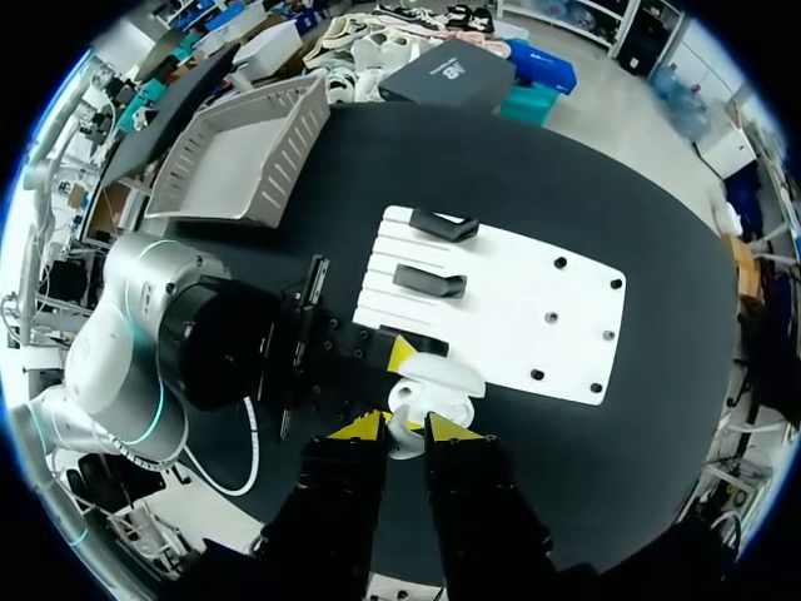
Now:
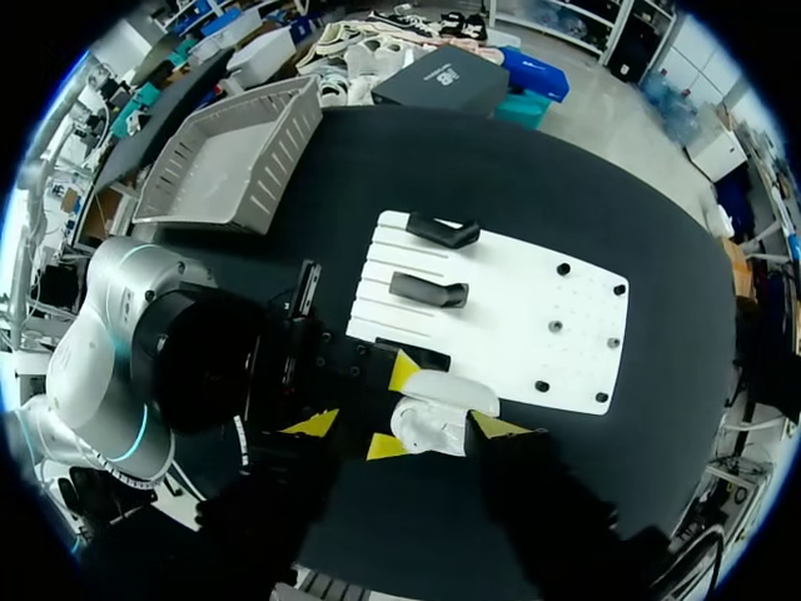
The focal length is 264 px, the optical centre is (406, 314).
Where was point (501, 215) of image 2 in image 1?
[501, 211]
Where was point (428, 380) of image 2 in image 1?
[422, 362]
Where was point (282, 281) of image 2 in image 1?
[292, 272]
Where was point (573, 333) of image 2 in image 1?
[569, 325]
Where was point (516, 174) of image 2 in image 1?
[516, 170]
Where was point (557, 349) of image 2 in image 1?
[552, 340]
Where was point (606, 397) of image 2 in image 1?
[600, 388]
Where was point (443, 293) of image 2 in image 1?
[443, 284]
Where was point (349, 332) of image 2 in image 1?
[356, 319]
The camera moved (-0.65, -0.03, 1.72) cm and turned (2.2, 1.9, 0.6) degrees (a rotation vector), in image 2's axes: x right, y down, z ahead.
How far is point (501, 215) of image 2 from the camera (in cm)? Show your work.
Match in image 1: (501, 211)
Lens distortion: too large to triangulate
Depth by eye ≈ 26.0 cm
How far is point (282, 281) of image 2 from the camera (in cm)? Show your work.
Match in image 1: (292, 272)
Lens distortion: too large to triangulate
Depth by eye ≈ 28.1 cm
